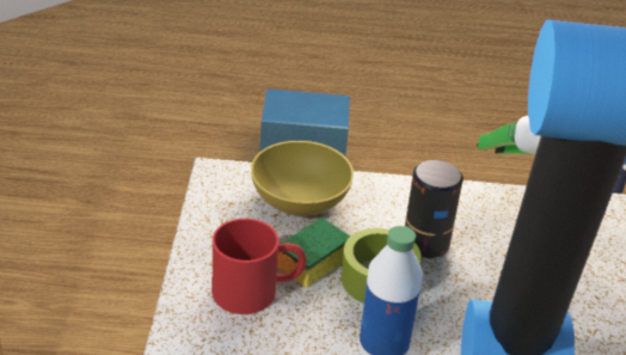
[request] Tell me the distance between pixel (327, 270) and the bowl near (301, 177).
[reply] Somewhere around 0.20 m.
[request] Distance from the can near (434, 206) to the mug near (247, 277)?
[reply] roughly 0.26 m
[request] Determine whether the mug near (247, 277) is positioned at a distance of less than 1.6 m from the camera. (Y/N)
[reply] Y
